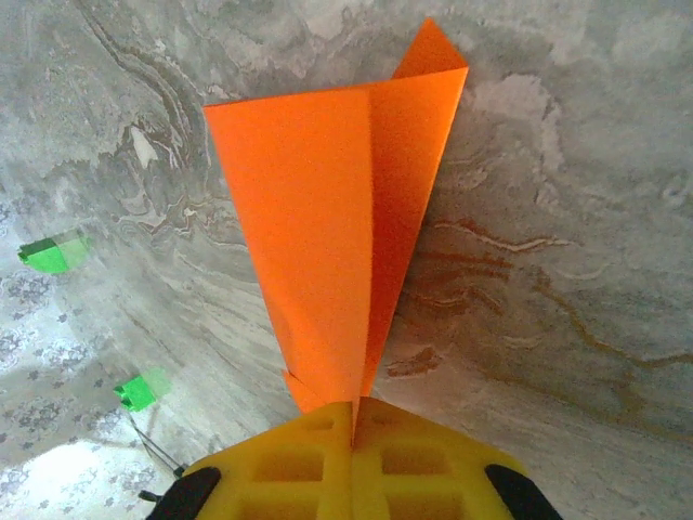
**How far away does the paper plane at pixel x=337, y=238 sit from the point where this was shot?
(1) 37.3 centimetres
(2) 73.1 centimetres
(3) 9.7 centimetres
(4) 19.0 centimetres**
(3)

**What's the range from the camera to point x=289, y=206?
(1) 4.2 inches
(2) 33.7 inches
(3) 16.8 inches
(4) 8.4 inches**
(1)

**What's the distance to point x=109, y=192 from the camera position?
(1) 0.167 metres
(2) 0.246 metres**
(2)

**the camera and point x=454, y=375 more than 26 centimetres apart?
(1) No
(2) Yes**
(1)

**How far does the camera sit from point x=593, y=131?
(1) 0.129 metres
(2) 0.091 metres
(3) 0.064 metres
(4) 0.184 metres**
(3)

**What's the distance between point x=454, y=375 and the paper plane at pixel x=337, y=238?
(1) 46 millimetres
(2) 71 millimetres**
(1)

